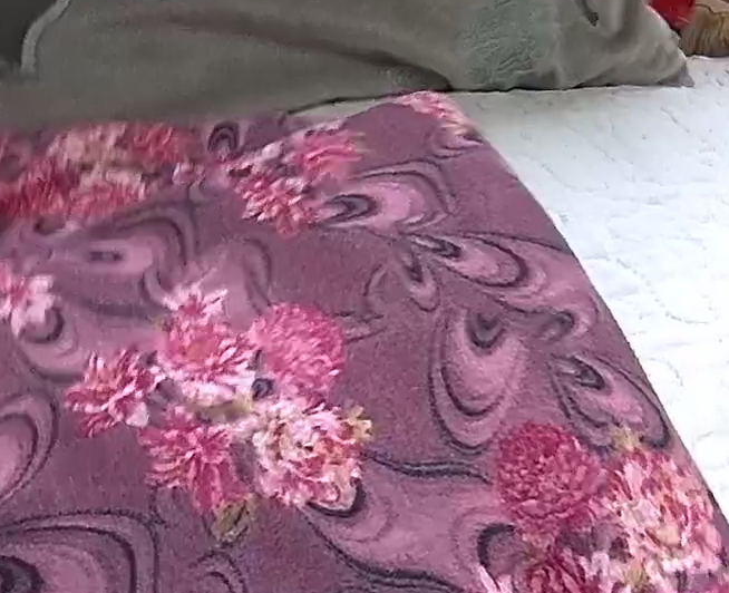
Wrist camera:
The scene depth at point (611, 161) is 23.8 cm.
In this image, the depth of point (334, 462) is roughly 12.0 cm.
The distance between the lens and point (10, 104) is 21.9 cm.
The distance separating point (611, 161) and point (299, 12) is roughly 12.4 cm.
From the viewpoint of this photo, point (270, 337) is 14.0 cm away.
Relative to the camera, point (655, 71) sits at a depth of 30.3 cm.
